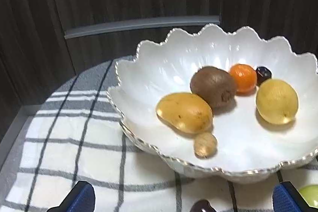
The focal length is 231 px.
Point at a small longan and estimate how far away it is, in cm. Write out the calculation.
Location: (205, 144)
Edge pixels: (203, 133), (207, 158)
Span in the image = √((207 - 203)² + (158 - 133)²) = 25 px
Real span ≈ 2.7 cm
Distance = focal length × real span / span in the image = 231 × 2.7 / 25 = 24.9 cm
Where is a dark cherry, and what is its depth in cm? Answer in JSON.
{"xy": [262, 74], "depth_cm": 32.7}
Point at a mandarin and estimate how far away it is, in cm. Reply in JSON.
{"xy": [242, 78], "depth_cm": 31.2}
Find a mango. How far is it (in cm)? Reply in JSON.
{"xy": [184, 112], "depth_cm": 26.3}
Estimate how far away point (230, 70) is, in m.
0.320
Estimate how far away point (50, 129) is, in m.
0.304
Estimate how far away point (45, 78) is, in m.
0.877
